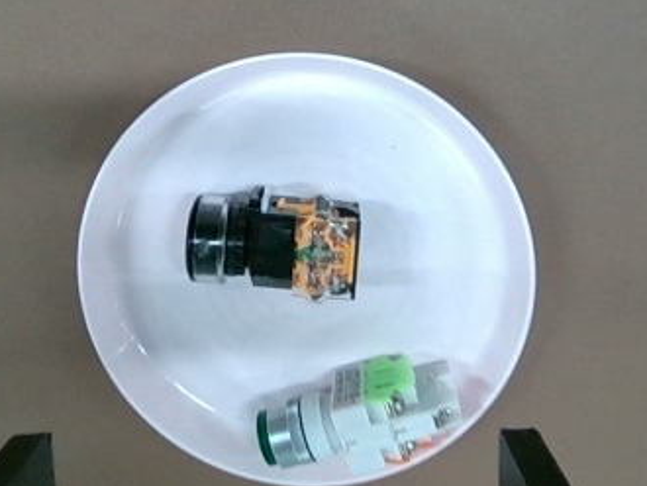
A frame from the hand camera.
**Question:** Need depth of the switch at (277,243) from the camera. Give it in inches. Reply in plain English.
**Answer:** The distance between the lens and the switch at (277,243) is 11.5 inches.

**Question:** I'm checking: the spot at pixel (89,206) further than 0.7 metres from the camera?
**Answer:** No

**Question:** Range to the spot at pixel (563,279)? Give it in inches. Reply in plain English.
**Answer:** The spot at pixel (563,279) appears at a camera distance of 12.6 inches.

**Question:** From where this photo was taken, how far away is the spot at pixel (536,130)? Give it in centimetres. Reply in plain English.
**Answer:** The spot at pixel (536,130) appears at a camera distance of 30.2 centimetres.

